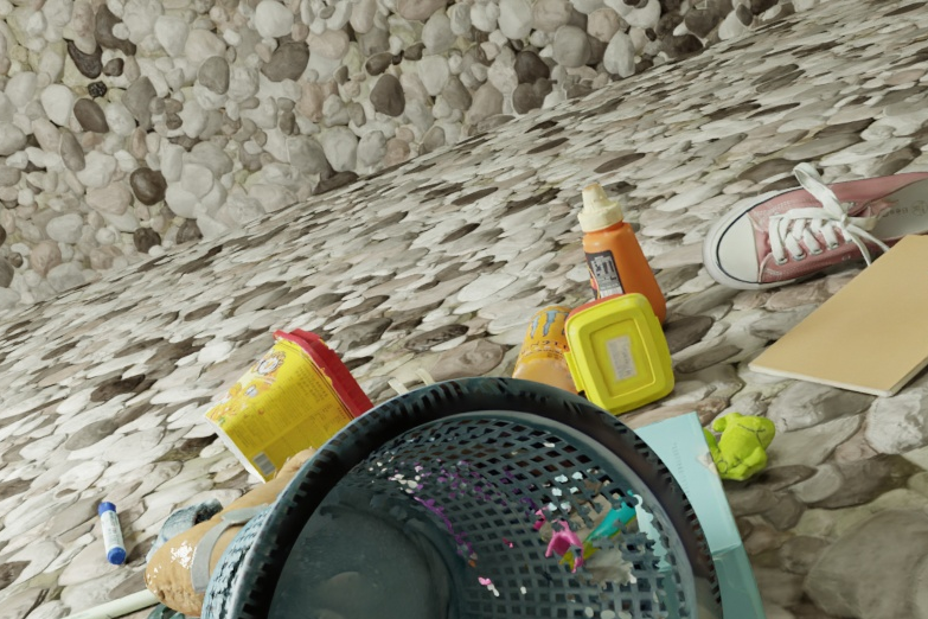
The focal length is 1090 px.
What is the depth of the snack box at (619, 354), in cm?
90.8
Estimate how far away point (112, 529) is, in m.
1.008
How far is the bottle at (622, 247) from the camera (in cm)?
102.2
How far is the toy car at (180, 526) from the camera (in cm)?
93.1
